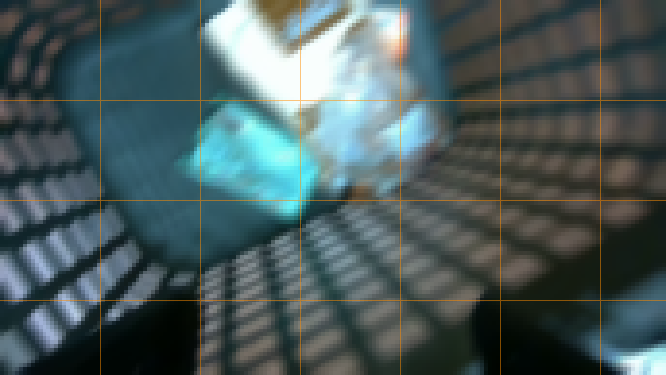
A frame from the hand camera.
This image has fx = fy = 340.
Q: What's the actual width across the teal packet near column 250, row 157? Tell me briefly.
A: 2.8 in or so.
